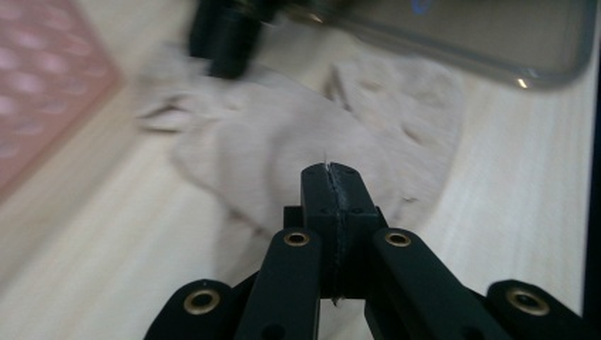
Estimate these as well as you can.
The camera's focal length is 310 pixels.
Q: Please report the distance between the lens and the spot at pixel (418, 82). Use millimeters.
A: Approx. 192mm.
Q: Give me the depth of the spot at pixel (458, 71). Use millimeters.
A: Approx. 195mm.
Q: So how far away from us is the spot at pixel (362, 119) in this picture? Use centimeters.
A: Approx. 18.0cm.
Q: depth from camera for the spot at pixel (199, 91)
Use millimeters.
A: Approx. 182mm.
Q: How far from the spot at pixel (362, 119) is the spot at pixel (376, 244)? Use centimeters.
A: Approx. 12.1cm.
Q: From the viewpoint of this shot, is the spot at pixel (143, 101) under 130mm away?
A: No.
